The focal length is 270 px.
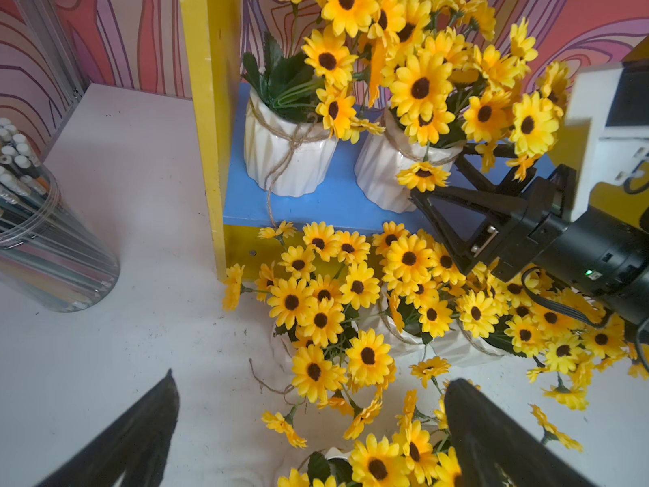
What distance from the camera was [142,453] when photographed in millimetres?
75

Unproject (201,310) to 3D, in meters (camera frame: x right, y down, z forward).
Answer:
(-0.155, 0.079, 0.335)

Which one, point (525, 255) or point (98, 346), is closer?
point (525, 255)

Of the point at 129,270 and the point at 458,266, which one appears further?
the point at 129,270

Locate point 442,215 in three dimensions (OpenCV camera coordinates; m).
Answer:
(0.102, -0.023, 0.242)

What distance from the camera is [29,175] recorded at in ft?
0.608

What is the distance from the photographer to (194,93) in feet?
0.492

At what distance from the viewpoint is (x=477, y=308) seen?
0.253 meters

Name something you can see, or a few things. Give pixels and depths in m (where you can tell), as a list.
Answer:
- inner pot [382, 177]: 0.275 m
- outer pot [285, 160]: 0.234 m
- clear plastic cup [16, 235]

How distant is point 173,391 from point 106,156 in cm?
45.6

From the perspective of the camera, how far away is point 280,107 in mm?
213

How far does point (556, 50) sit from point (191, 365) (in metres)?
0.811

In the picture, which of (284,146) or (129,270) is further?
(129,270)

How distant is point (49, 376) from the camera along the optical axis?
267 millimetres

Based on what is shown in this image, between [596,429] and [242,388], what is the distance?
490mm

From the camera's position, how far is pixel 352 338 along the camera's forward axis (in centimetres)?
21.3

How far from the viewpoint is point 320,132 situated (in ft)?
0.733

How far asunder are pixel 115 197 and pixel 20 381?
0.738ft
